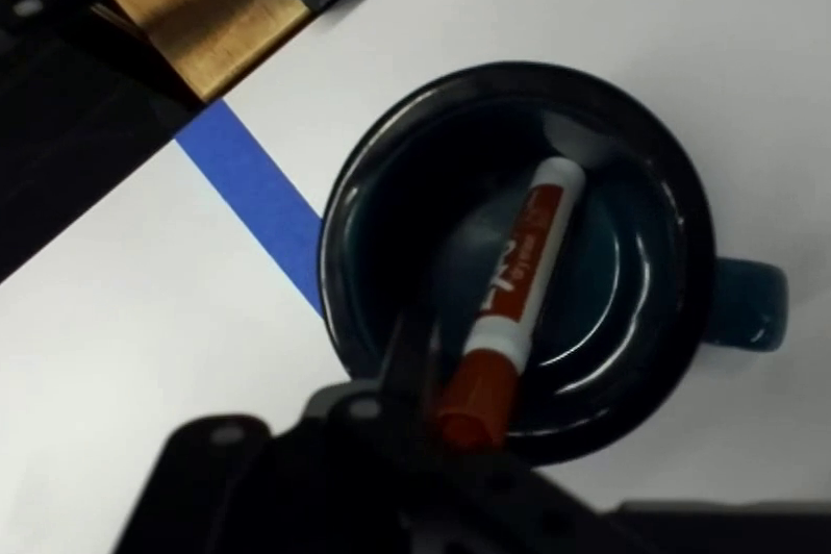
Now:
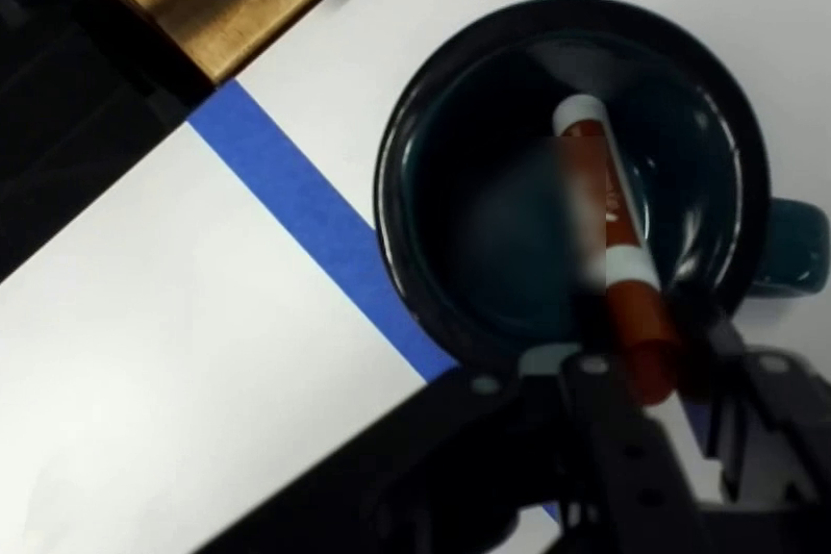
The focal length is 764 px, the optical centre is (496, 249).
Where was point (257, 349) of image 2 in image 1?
[232, 364]
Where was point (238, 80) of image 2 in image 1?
[225, 101]
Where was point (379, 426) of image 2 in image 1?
on the gripper
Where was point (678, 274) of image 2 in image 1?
[629, 333]
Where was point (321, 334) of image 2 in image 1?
[294, 354]
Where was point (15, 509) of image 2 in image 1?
[0, 502]
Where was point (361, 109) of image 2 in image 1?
[344, 134]
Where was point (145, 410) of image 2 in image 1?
[124, 417]
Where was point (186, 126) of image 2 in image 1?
[173, 144]
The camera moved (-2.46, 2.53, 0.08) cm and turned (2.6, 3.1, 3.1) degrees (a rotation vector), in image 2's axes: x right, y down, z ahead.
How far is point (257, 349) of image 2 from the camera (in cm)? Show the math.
In image 1: (232, 364)
Lens distortion: small
With the camera's turn undone = (232, 364) rotated by (-2.6, -3.1, -3.1) degrees = (190, 418)
Disparity in y = 418 − 349 = 69 px
Pixels from centre = 418 − 249 = 169 px
Depth = (focal length × move down − pixels from centre × move ahead) ÷ disparity = (764 × 2.53 − 169 × 0.08) ÷ 69 = (1932.92 − 13.52) ÷ 69 = 1919.4 ÷ 69 = 27.8 cm
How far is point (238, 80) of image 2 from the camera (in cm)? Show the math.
In image 1: (225, 101)
Lens distortion: small
With the camera's turn undone = (225, 101) rotated by (-2.6, -3.1, -3.1) degrees = (173, 150)
Disparity in y = 150 − 80 = 70 px
Pixels from centre = 150 − 249 = -99 px
Depth = (focal length × move down − pixels from centre × move ahead) ÷ disparity = (764 × 2.53 − (-99) × 0.08) ÷ 70 = (1932.92 − (-7.92)) ÷ 70 = 1940.84 ÷ 70 = 27.7 cm
